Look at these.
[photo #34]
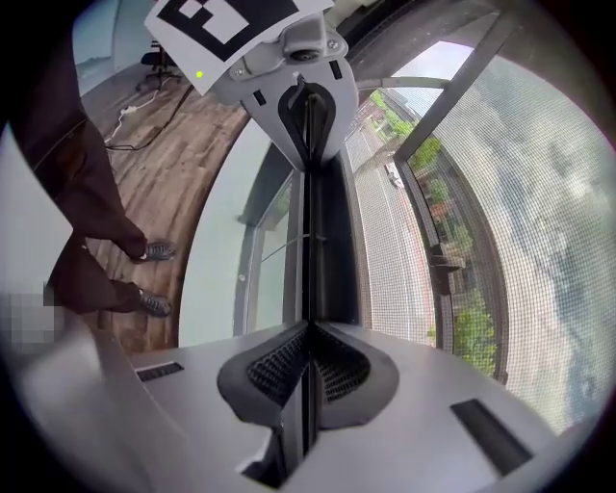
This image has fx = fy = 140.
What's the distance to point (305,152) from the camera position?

13.3 centimetres, roughly.

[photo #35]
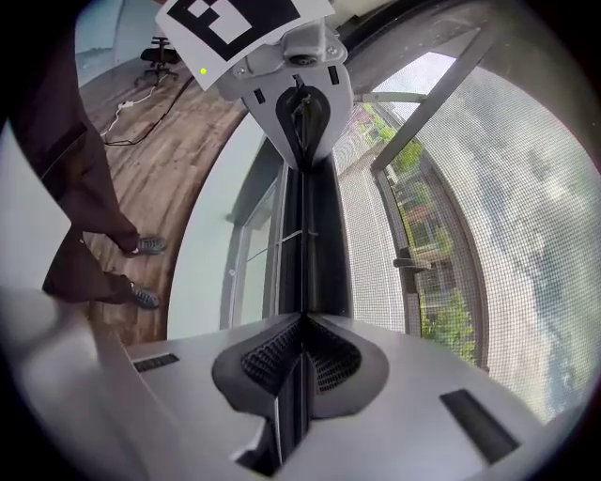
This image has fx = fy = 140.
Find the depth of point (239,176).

Approximately 109.6 centimetres.

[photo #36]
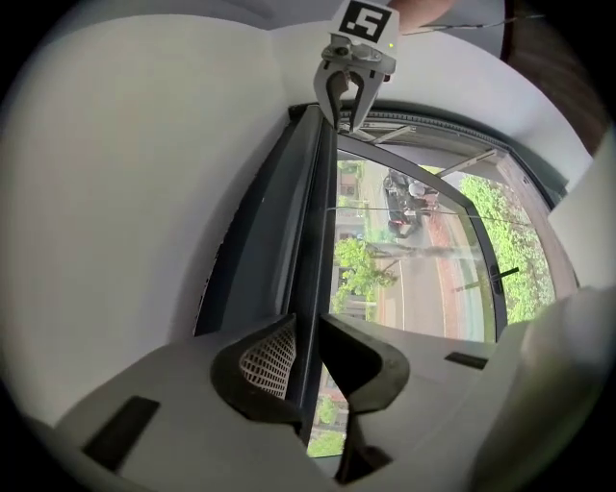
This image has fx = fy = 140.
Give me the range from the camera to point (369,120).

Close to 33.3 centimetres.

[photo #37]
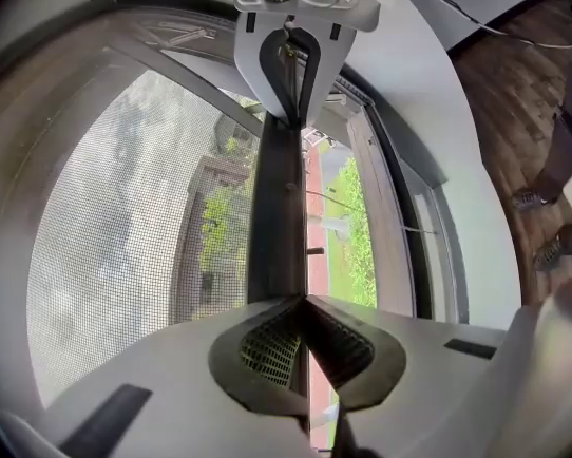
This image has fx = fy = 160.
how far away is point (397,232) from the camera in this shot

I'd say 26.8 centimetres.

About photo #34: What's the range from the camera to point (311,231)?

13.0 centimetres, roughly.

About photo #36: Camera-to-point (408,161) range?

Somewhere near 41.8 centimetres.

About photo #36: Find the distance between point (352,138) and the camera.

39.8 centimetres or so.

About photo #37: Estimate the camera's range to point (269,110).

11.6 centimetres from the camera.

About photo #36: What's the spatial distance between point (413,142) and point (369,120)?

It's about 18.1 centimetres.

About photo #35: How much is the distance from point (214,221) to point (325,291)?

Roughly 102.1 centimetres.

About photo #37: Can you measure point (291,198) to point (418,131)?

About 70.0 centimetres apart.

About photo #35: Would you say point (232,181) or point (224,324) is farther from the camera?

Point (232,181) is farther.

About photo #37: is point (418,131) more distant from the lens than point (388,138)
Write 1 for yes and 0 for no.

1

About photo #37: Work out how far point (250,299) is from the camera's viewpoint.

About 10.1 centimetres from the camera.

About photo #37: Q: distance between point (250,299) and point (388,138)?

I get 42.7 centimetres.

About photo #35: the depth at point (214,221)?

Roughly 88.6 centimetres.

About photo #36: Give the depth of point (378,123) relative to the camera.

It's roughly 34.2 centimetres from the lens.

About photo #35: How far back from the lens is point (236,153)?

Looks like 113.9 centimetres.

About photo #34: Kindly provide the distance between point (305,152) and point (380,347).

Somewhere around 17.0 centimetres.

